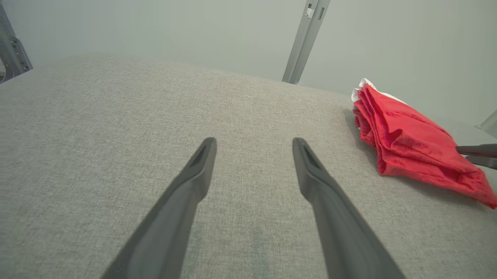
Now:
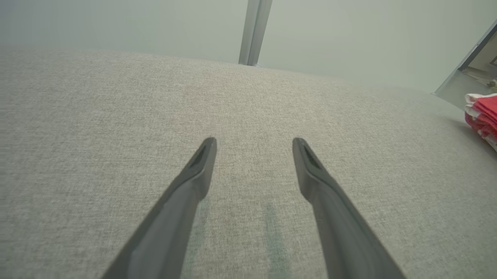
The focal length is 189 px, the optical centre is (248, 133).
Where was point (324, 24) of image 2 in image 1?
[366, 52]
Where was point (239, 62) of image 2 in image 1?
[282, 80]
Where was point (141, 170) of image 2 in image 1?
[232, 151]
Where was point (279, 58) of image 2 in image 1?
[319, 79]
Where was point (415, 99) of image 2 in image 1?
[452, 129]
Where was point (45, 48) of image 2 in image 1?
[148, 59]
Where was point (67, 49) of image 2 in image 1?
[164, 62]
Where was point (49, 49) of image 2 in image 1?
[151, 60]
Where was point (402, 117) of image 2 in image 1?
hidden
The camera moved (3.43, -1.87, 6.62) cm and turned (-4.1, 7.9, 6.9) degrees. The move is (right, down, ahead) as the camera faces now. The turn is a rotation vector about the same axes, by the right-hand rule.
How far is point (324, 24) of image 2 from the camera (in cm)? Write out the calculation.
In image 1: (366, 52)
Lens distortion: small
Corrected for the turn = (366, 52) rotated by (4.1, -7.9, -6.9) degrees = (325, 30)
Parallax in y = 30 - 24 = 6 px, too small to triangulate
Depth ≈ 62.0 cm
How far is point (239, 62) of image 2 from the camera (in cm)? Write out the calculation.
In image 1: (282, 80)
Lens distortion: small
Corrected for the turn = (282, 80) rotated by (4.1, -7.9, -6.9) degrees = (249, 64)
Parallax in x = 249 - 239 = 10 px
Pixels from centre = 249 - 248 = 1 px
Depth = (focal length * move right - pixels from centre * move ahead) / parallax = (189 * 3.43 - 1 * 6.62) / 10 = (648.27 - 6.62) / 10 = 641.65 / 10 = 64.2 cm
